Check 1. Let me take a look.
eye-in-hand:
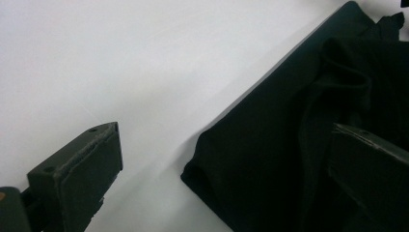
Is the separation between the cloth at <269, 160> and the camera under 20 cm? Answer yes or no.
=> yes
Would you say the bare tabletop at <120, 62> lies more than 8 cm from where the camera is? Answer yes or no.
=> yes
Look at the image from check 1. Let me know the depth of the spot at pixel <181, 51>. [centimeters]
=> 17.8 cm or so.
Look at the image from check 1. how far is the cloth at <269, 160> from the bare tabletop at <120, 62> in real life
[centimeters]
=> My estimate is 12.7 cm.
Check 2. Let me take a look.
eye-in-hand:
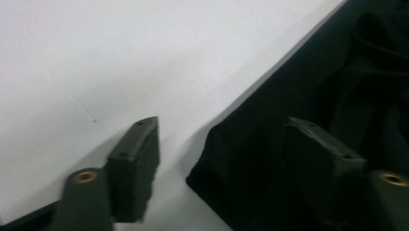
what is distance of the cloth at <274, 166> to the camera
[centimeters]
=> Close to 10.0 cm.
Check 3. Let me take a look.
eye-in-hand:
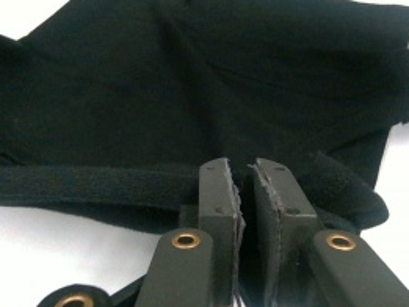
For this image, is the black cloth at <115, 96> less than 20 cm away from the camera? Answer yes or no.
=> no
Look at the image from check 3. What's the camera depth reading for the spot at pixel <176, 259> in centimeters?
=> Its depth is about 6.7 cm.
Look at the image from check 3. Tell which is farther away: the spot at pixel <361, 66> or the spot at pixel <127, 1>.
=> The spot at pixel <127, 1> is further.
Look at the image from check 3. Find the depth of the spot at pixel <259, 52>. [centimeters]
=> The camera is 28.3 cm from the spot at pixel <259, 52>.
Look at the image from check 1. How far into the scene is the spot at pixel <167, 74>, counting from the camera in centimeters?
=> Approximately 16.1 cm.
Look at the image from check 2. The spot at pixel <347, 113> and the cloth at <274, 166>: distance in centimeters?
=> 5.6 cm or so.
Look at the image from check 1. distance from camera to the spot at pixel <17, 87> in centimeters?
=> It's roughly 12.5 cm from the lens.
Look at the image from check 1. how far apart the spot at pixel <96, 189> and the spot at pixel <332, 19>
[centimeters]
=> I'd say 32.8 cm.
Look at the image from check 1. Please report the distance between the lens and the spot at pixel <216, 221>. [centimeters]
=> Around 11.4 cm.
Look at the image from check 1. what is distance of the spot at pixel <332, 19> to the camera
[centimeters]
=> About 27.4 cm from the camera.
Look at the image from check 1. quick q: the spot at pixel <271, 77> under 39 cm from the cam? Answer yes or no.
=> yes
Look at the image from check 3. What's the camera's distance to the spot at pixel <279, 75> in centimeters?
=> The spot at pixel <279, 75> sits about 26.3 cm away.
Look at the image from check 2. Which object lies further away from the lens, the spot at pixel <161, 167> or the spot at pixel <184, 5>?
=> That would be the spot at pixel <184, 5>.
